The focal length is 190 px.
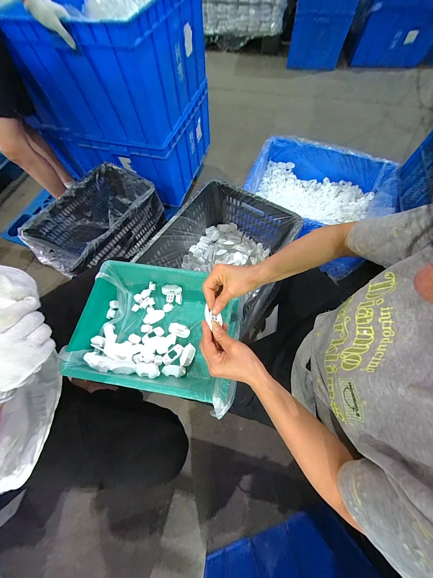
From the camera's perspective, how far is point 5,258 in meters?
1.277

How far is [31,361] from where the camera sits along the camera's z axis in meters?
0.268

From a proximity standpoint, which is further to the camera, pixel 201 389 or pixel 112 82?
pixel 112 82

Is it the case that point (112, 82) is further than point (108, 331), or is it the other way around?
point (112, 82)

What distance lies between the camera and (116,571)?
2.549ft

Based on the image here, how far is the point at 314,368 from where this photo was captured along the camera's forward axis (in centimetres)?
35.5

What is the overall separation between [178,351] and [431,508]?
39.7 centimetres

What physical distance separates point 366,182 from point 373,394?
135.1cm

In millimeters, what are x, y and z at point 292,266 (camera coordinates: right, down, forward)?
(139, -41, 356)

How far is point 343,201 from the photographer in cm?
115.8

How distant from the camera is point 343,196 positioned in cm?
116.4

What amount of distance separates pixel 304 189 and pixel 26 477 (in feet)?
5.348

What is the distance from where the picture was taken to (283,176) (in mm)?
1234

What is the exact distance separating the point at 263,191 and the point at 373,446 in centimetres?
132.5

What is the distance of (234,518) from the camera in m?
0.789

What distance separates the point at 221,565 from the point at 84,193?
5.402 feet

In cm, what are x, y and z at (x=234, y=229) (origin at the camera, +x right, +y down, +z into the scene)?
(7.4, -24.9, 81.5)

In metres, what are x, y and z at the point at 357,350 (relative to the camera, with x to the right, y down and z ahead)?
(0.190, 0.082, 0.261)

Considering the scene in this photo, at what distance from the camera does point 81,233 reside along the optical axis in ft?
3.439

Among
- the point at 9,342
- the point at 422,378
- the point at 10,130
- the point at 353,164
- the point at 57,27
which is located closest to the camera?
the point at 422,378

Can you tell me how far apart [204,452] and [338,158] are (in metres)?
1.648

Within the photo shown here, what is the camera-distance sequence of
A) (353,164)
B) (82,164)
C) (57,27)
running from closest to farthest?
(57,27), (353,164), (82,164)

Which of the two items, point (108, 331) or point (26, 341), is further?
point (108, 331)
